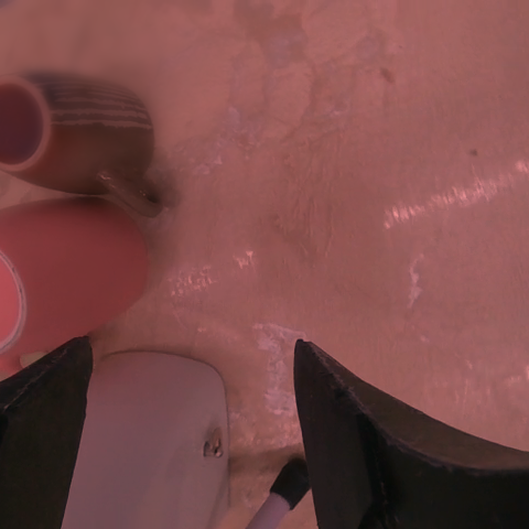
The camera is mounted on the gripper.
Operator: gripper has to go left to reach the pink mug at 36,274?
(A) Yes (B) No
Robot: (A)
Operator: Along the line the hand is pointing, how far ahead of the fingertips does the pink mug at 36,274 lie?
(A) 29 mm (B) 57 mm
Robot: (B)
